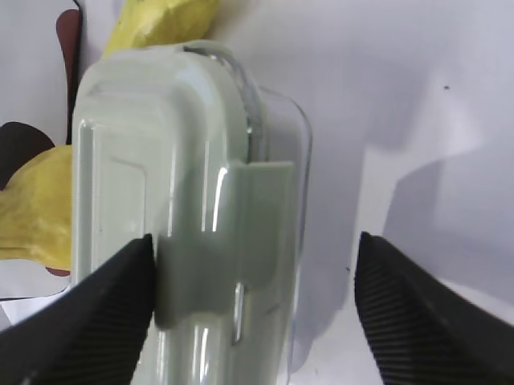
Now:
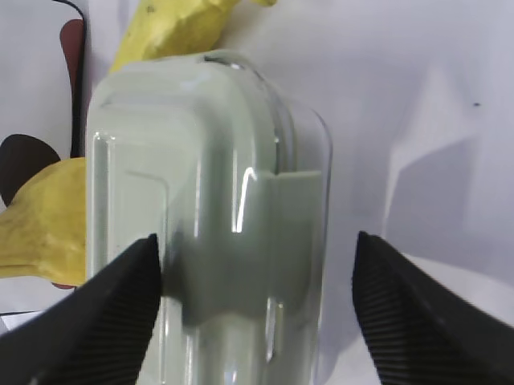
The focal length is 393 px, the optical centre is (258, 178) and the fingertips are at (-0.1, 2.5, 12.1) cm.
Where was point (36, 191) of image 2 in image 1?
[29, 176]
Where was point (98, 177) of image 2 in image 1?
[83, 164]
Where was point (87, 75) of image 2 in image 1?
[83, 64]
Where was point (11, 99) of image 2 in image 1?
[7, 87]
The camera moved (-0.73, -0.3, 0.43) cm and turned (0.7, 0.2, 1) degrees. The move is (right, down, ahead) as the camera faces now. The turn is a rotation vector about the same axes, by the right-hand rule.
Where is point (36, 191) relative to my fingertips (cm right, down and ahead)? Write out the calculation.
Same point in image 1: (29, 176)
Lens distortion: small, but the point shifts too little to triangulate reliably
Depth by eye ≈ 20.7 cm
Right of the camera = (x - centre x) · depth / focal length = (36 - 258) · 20.7 / 393 = -11.7 cm
Down from the camera = (y - centre y) · depth / focal length = (191 - 178) · 20.7 / 393 = 0.7 cm
Offset = (right, down, depth) - fingertips = (-11.7, 0.7, 20.7) - (-0.1, 2.5, 12.1) = (-11.6, -1.8, 8.6) cm
Between the fingers? no
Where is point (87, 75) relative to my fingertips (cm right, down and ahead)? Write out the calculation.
Same point in image 1: (83, 64)
Lens distortion: small
Without the rotation = (83, 64) rotated by (-0.7, -0.2, -1) degrees = (80, 72)
Shift in x = 80 - 87 = -7 px, too small to triangulate
Depth by eye ≈ 30.2 cm
Right of the camera ≈ -13.0 cm
Down from the camera ≈ -7.8 cm
Offset = (right, down, depth) - fingertips = (-13.0, -7.8, 30.2) - (-0.1, 2.5, 12.1) = (-12.9, -10.3, 18.1) cm
Between the fingers? no
